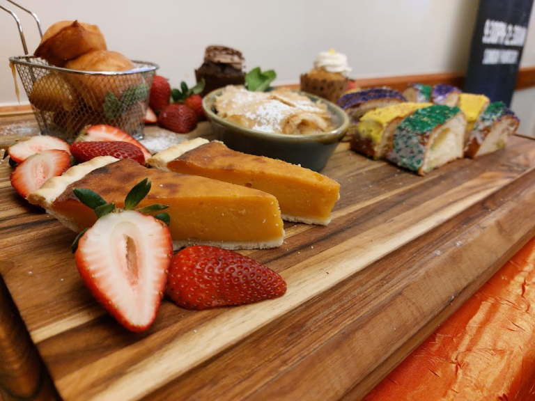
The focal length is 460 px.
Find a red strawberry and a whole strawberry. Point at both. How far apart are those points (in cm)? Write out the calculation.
Red strawberry: pixel (125, 256), depth: about 19.6 cm
Whole strawberry: pixel (220, 278), depth: about 21.0 cm
Offset across the image: about 4.1 cm
Depth offset = 21.0 - 19.6 = 1.4 cm
Total distance = sqrt(offset across the image^2 + depth offset^2) = sqrt(4.1^2 + 1.4^2) = 4.3 cm
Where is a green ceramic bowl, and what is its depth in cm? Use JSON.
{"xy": [281, 143], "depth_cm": 31.2}
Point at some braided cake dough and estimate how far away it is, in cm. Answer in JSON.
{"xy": [429, 138], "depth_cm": 36.4}
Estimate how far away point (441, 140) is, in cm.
38.9
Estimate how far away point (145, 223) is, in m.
0.202
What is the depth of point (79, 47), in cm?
31.2
